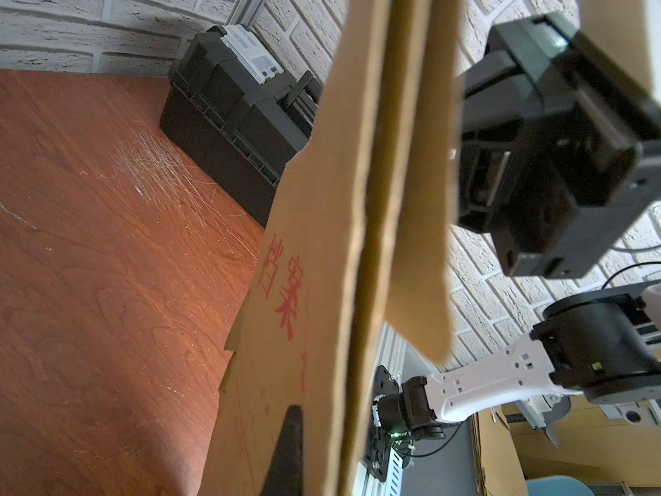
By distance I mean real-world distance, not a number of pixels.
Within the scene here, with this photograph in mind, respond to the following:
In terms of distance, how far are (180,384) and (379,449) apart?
0.357 m

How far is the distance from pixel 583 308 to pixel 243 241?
47.0cm

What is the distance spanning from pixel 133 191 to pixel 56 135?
0.357 feet

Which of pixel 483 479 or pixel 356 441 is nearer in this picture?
pixel 356 441

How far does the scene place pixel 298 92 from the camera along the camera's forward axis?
1.591 feet

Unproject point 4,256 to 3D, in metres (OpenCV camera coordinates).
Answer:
(-0.330, 0.007, 0.252)

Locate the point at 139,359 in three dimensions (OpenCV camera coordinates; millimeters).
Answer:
(-220, 120, 298)

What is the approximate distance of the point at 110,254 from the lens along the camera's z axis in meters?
0.324

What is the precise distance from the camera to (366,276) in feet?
0.246

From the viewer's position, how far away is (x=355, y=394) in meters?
0.071

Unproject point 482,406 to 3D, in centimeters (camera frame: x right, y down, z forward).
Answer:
(21.7, 21.6, 41.9)

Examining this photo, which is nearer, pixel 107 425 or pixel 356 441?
pixel 356 441

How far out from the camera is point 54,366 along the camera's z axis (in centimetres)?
24.4

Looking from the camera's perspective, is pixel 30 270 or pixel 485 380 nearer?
pixel 30 270

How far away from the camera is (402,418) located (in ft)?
1.564

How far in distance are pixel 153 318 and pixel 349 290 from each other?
34.7 centimetres

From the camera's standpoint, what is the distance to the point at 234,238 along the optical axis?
0.485m

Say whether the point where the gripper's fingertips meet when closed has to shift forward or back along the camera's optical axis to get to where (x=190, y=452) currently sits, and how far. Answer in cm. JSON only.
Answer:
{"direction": "forward", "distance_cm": 20.1}

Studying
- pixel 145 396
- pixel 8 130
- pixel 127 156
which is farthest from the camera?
pixel 127 156

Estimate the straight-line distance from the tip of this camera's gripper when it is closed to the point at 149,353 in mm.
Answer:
304

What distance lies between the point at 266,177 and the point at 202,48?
7.49 inches

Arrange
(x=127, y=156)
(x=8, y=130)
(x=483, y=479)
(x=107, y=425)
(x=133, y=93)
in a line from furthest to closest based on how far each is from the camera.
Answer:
(x=483, y=479) > (x=133, y=93) > (x=127, y=156) > (x=8, y=130) > (x=107, y=425)

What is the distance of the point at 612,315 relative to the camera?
12.36 inches

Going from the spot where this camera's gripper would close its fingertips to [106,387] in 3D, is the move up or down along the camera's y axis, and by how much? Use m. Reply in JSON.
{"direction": "down", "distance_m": 0.083}

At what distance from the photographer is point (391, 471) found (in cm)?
49.6

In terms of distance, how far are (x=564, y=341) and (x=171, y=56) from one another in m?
0.775

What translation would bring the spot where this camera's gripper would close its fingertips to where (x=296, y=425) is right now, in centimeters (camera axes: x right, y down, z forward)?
(-0.2, -0.6, -1.5)
